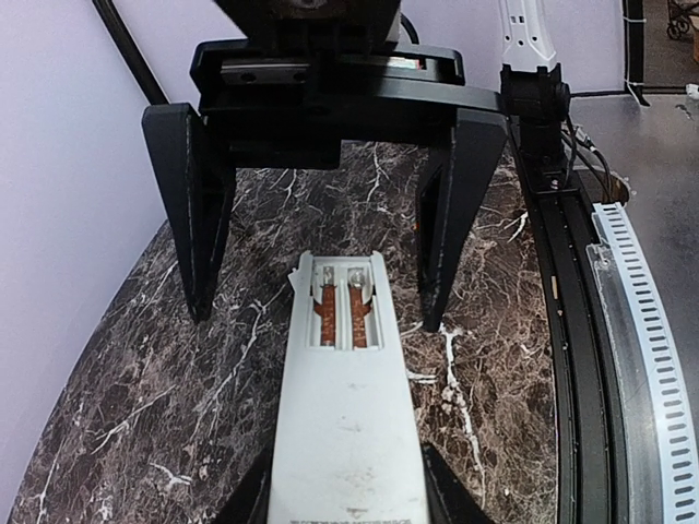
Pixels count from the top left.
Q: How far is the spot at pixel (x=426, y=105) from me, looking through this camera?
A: 117 mm.
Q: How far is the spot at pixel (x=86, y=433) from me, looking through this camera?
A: 410 mm.
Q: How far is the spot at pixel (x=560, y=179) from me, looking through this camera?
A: 424 mm.
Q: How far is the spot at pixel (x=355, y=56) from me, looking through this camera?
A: 119 mm.
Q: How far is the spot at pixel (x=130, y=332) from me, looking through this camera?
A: 534 mm.
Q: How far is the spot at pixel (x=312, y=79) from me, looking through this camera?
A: 117 mm.
